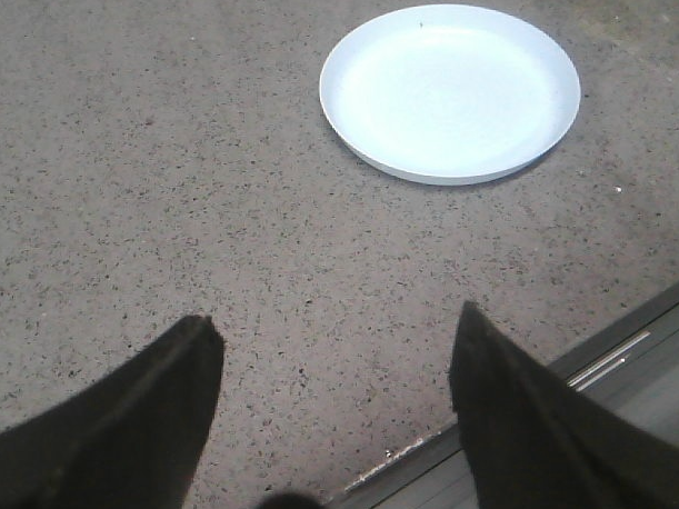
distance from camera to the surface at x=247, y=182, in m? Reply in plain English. From the viewpoint of this photo, the surface at x=247, y=182 is 0.373 m away.
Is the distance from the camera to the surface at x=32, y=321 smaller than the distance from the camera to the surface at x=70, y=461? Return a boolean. False
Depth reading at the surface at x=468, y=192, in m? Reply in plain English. In camera coordinates, the surface at x=468, y=192 has a depth of 0.356 m.
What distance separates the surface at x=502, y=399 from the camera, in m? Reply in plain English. The scene depth at the surface at x=502, y=399 is 0.096 m.
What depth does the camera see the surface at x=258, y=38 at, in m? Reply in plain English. Looking through the camera, the surface at x=258, y=38 is about 0.460 m away.
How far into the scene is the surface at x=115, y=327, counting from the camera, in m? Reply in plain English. The distance between the lens and the surface at x=115, y=327 is 0.321 m.
